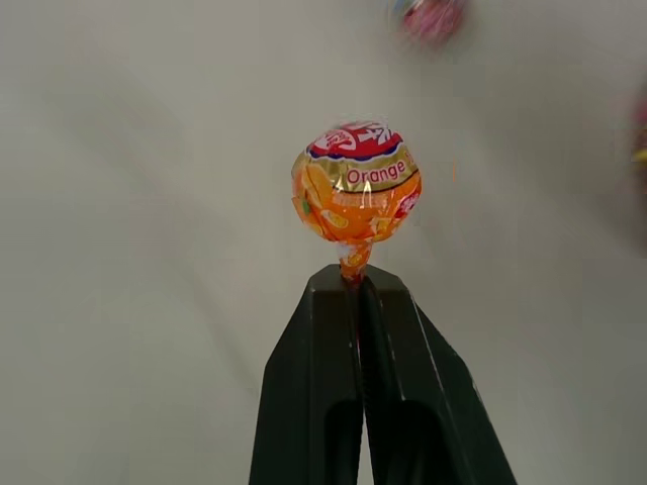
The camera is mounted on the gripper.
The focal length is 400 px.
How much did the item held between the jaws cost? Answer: I can't tell its price from the photo.
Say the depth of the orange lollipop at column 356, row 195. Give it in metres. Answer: 0.079 m.
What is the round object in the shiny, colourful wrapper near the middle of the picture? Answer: It is a wrapped lollipop.
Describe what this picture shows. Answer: A dark gripper holds a wrapped orange-flavoured lollipop above a plain pale surface, with blurry colourful objects at the top and right edges.
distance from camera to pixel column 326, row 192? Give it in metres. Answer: 0.081 m.
